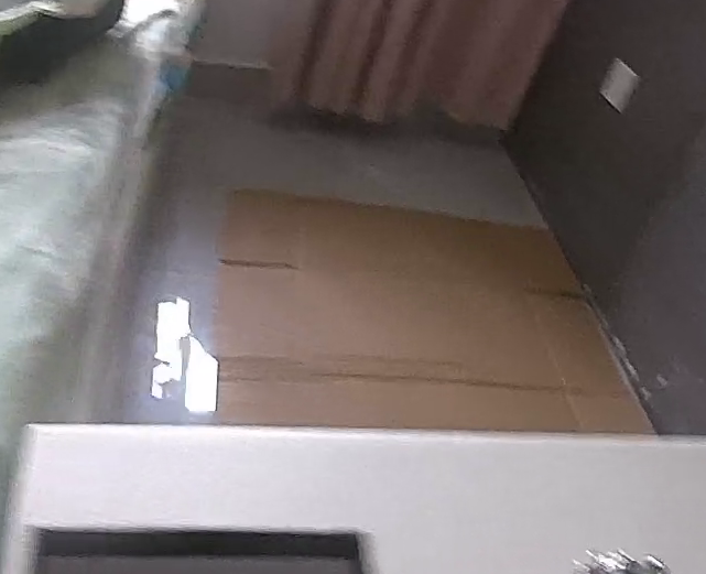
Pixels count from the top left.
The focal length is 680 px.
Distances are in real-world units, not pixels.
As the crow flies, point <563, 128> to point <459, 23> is 36 cm.
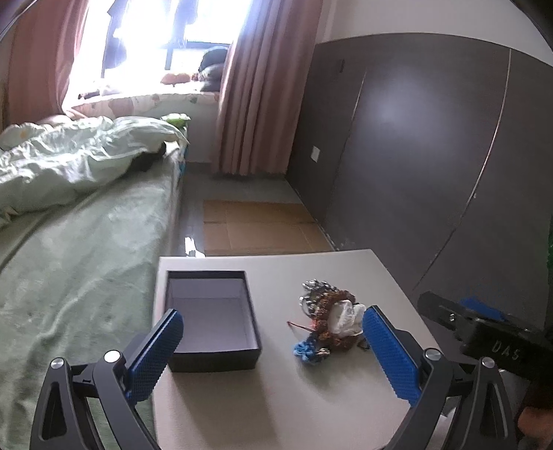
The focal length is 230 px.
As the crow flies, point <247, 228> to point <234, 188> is 49 cm.
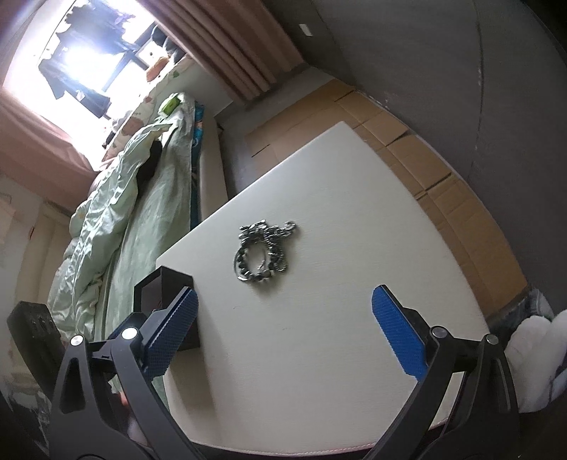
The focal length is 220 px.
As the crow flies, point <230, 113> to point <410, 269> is 176 cm.
